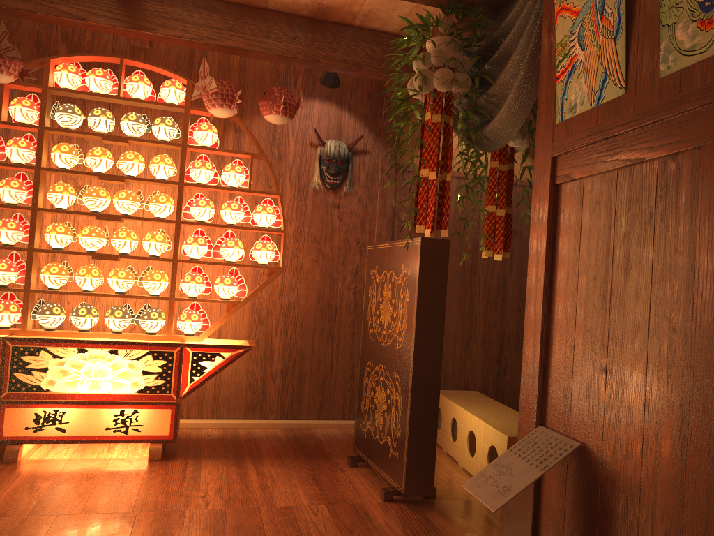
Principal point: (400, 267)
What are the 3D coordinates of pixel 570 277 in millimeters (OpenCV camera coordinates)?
(572, 32, 2065)

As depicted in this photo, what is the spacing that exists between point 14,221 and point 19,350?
0.69 meters

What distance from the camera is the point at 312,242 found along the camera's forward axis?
14.4 feet

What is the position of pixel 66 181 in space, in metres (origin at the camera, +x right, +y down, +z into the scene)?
(-2.12, -0.55, 3.92)

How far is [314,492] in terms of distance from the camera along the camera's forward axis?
117 inches

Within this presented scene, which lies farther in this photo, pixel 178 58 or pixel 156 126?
pixel 178 58

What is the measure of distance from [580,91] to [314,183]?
2.62 metres

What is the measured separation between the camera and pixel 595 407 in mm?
1882

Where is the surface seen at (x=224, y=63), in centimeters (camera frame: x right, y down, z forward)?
(-120, -139, 421)

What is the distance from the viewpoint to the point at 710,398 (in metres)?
1.45

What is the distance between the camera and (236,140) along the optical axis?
13.9 feet

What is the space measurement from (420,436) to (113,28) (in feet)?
8.70

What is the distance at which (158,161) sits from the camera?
349 centimetres

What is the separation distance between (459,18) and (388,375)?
180 cm

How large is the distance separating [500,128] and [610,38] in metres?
0.91

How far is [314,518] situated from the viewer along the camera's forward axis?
2.64 m

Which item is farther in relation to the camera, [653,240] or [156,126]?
[156,126]

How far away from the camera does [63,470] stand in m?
3.04

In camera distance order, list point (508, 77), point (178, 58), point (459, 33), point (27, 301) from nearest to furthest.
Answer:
point (508, 77) < point (459, 33) < point (27, 301) < point (178, 58)

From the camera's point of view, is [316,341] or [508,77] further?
[316,341]

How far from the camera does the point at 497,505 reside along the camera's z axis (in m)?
1.85

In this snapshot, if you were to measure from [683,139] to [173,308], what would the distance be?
9.33 feet

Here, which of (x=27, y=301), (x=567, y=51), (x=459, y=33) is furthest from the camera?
(x=27, y=301)
